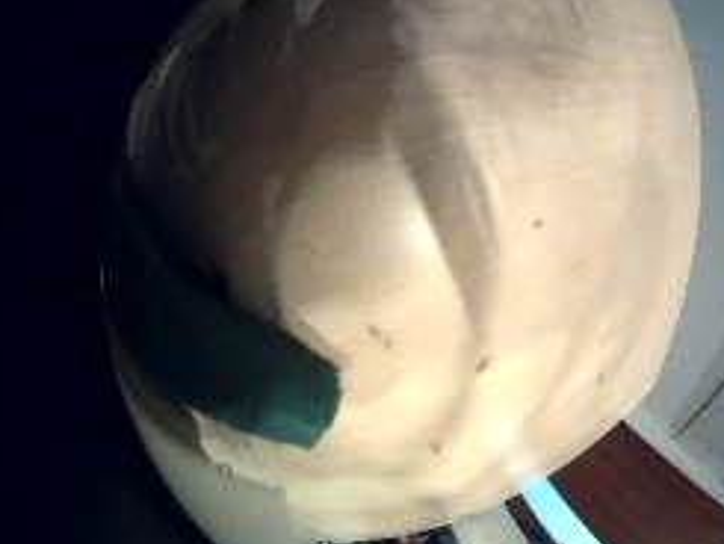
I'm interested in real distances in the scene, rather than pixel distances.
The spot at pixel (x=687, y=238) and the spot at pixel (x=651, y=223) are 3.0in apart.
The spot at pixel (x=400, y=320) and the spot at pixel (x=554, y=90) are 3.6in apart.
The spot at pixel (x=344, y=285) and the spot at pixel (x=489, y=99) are 2.6in apart.
